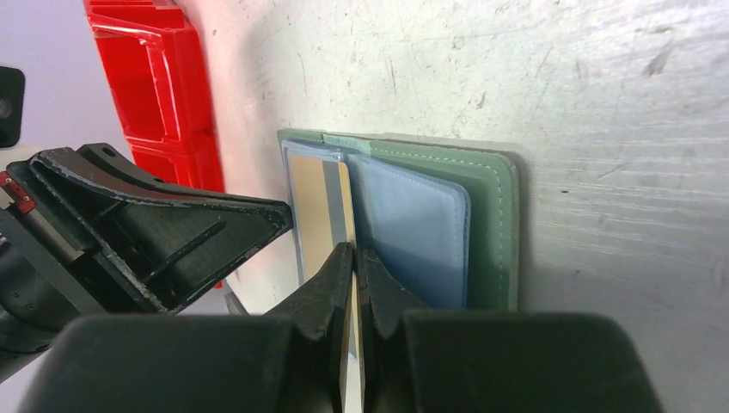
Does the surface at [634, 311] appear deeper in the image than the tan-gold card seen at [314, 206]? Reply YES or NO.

NO.

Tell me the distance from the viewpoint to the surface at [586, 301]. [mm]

82 mm.

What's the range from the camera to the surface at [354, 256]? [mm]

137 mm.

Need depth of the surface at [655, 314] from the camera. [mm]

71 mm.

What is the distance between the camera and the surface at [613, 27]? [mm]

64 mm.

